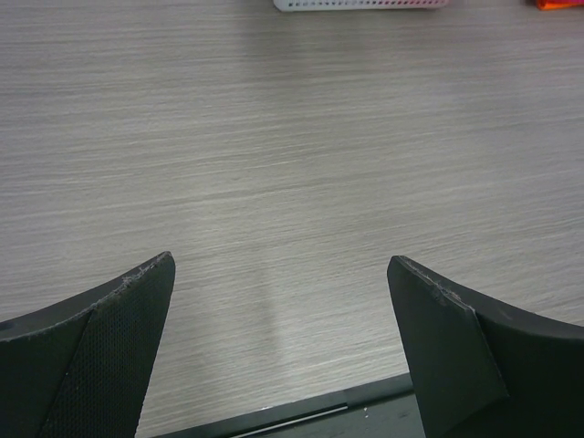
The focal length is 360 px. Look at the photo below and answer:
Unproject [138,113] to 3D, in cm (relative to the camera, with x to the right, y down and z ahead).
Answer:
(-18.4, -12.8, 42.3)

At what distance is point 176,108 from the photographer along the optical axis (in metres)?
0.434

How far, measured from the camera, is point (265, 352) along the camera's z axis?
364 mm

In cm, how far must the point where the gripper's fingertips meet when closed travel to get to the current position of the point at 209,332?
24.6

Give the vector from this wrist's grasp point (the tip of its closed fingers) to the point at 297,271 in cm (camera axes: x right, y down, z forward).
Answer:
(0.8, 3.7, 24.5)

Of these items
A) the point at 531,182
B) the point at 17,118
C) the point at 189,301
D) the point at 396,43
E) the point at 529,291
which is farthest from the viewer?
the point at 396,43

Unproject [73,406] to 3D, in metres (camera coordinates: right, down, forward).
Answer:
(-0.049, 0.041, 0.079)

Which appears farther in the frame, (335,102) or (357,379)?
(335,102)

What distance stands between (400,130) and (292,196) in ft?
0.584

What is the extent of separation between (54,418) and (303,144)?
1.315 ft

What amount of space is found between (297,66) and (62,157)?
310mm

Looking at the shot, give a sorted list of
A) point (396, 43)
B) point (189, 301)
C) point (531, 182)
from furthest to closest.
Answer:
1. point (396, 43)
2. point (531, 182)
3. point (189, 301)

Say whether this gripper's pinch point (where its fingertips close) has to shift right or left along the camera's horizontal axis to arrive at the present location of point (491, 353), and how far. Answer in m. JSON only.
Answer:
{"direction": "right", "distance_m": 0.047}

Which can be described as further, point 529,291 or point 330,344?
point 529,291

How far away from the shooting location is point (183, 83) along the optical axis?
0.446 meters

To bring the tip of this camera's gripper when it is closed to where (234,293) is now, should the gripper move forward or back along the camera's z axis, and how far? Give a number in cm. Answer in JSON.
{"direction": "forward", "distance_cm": 22.8}

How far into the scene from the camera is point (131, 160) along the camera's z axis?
0.404 m

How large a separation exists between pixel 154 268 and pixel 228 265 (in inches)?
10.21

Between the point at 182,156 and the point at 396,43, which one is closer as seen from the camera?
the point at 182,156

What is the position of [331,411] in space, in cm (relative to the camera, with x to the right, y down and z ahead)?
(3.9, 19.1, 35.6)

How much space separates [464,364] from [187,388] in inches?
12.45

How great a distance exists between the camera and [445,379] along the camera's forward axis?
101 mm

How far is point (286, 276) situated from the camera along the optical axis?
391mm

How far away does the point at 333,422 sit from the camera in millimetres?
353

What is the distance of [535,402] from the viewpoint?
0.066 m

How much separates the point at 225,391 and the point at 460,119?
456 mm

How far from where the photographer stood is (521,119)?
1.693 ft
